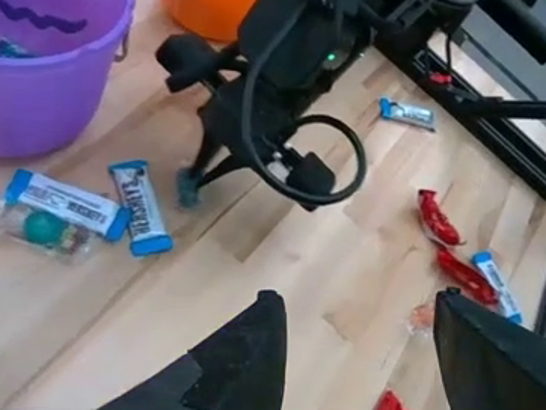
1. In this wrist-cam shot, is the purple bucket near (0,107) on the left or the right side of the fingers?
Left.
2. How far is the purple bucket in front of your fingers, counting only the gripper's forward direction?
23.4 cm.
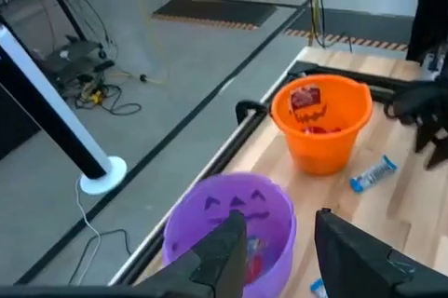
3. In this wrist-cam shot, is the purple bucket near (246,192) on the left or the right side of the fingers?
Left.
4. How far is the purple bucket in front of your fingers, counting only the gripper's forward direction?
33.1 cm.
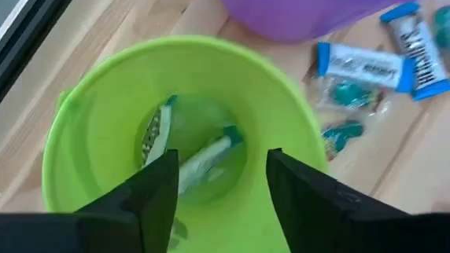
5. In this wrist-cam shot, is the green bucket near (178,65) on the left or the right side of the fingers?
Left.
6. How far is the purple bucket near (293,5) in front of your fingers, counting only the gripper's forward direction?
6.1 cm.
